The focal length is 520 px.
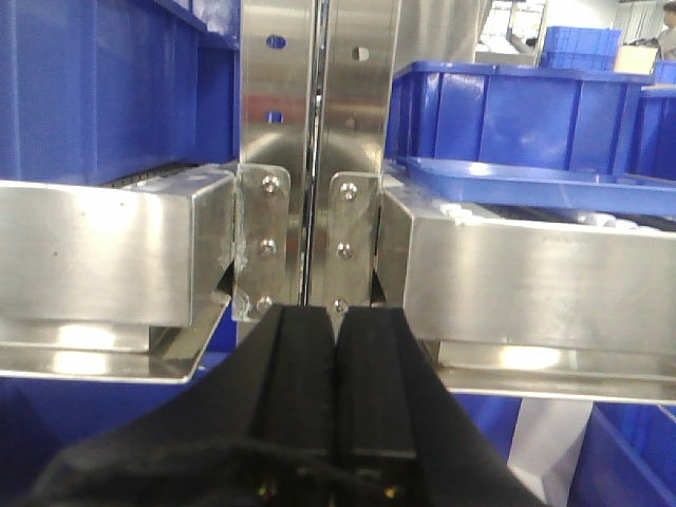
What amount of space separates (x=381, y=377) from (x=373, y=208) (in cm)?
29.3

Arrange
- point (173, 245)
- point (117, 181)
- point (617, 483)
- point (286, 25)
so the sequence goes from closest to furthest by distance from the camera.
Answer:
point (173, 245) → point (286, 25) → point (117, 181) → point (617, 483)

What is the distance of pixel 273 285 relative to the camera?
38.4cm

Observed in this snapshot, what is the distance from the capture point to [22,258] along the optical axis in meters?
0.253

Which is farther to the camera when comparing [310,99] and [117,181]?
[117,181]

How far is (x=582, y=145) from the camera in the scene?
75.4 centimetres

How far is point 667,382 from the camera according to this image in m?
0.294

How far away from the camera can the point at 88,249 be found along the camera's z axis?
0.830 ft

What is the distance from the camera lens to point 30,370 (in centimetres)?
26.8

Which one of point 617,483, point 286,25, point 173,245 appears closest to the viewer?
point 173,245

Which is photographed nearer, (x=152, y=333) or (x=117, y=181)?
(x=152, y=333)

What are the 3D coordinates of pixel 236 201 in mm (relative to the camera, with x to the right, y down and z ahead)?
(-63, -20, 366)

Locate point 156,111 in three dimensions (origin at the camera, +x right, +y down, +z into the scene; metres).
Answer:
(-0.173, -0.121, 0.538)

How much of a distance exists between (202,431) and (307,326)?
0.131ft

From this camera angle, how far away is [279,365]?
0.090 meters

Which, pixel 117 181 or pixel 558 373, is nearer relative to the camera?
pixel 558 373

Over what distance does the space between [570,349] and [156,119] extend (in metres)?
0.439

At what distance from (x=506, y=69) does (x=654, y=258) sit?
0.526 meters

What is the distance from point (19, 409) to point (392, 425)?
945mm

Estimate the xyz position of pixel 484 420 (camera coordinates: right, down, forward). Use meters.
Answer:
(0.280, 0.338, 0.920)

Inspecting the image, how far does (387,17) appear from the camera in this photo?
1.163 feet

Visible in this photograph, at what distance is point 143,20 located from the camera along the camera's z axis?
46.3 centimetres

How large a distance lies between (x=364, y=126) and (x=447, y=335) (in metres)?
0.165
